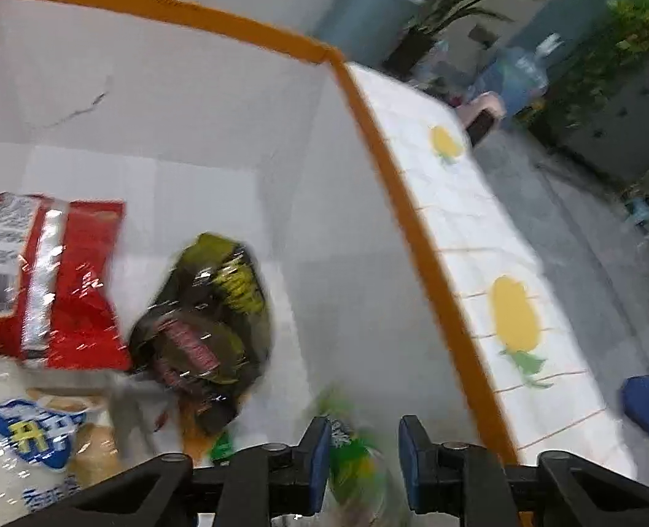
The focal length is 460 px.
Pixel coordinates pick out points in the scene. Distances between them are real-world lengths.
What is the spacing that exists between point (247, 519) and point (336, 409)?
0.155m

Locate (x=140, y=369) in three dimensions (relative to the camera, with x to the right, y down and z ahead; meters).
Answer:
(-0.079, 0.043, 0.181)

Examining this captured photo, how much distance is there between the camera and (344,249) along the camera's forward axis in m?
0.228

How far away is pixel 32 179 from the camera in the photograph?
0.221 m

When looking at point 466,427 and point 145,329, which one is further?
point 145,329

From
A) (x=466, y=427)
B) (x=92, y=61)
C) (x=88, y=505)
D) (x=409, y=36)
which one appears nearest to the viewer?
(x=88, y=505)

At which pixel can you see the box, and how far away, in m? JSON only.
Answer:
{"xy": [363, 115], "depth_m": 0.224}

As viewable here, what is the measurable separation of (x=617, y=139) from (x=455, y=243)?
2.651 m

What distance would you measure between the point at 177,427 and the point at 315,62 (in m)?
0.202

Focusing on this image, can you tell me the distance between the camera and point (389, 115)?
0.500 metres

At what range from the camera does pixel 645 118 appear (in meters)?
2.206

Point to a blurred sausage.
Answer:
(362, 479)

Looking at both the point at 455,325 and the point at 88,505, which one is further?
the point at 455,325

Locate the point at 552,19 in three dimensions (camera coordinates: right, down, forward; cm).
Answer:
(107.3, -125.5, 184.0)

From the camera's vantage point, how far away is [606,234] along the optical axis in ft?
7.198

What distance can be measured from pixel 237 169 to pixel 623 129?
278.2 cm

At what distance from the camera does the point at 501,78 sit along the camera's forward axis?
196.2cm

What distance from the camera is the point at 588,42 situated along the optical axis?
6.480 feet

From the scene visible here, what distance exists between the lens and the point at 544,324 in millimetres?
402
